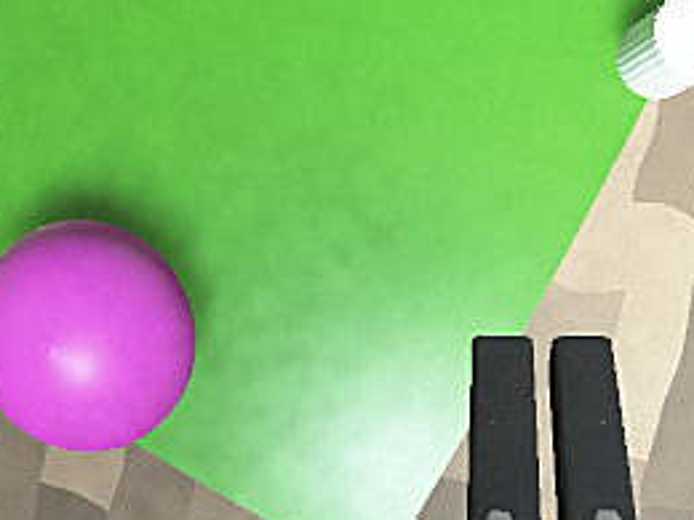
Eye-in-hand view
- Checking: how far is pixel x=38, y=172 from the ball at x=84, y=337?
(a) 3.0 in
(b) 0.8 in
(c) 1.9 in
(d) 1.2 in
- a
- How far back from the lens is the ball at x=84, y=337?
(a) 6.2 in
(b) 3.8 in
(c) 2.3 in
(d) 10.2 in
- a
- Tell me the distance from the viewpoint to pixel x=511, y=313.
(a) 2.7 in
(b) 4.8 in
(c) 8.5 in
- c
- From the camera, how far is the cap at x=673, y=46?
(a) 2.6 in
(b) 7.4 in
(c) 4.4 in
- b
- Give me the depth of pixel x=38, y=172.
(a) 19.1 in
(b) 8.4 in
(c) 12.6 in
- b
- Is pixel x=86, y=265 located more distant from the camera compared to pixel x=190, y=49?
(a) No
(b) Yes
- a
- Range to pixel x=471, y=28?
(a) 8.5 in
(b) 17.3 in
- a
